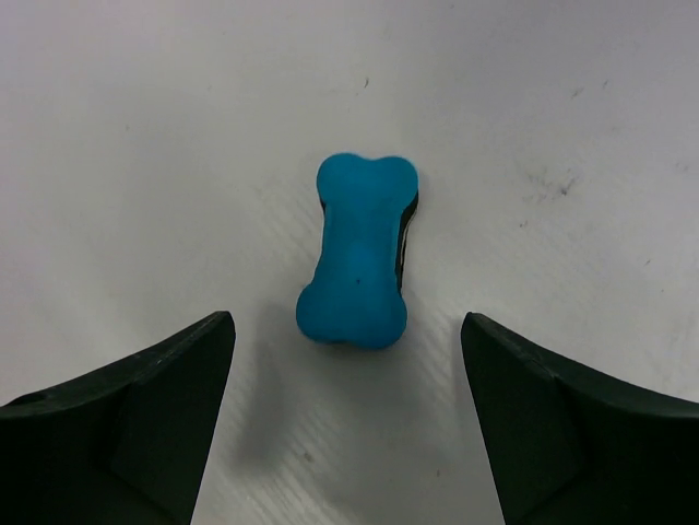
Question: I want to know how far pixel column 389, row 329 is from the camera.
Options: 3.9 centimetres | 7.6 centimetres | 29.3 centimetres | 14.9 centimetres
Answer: 14.9 centimetres

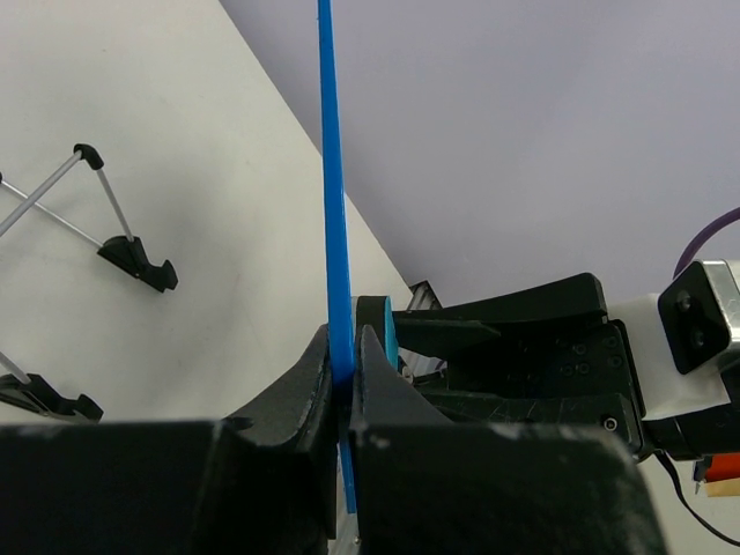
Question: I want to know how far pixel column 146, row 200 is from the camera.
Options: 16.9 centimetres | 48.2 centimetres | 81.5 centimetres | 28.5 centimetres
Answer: 48.2 centimetres

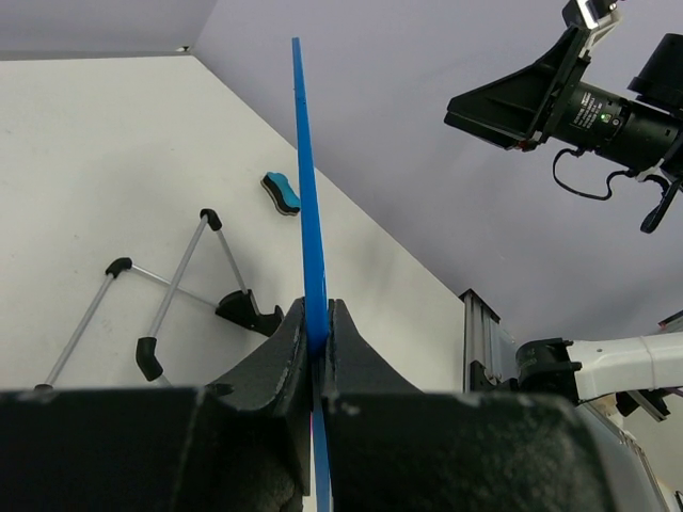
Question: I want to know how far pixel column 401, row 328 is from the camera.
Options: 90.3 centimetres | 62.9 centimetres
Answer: 62.9 centimetres

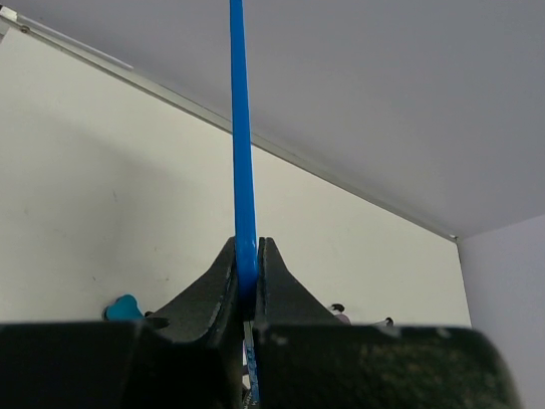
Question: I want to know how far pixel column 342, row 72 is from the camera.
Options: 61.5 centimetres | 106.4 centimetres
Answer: 61.5 centimetres

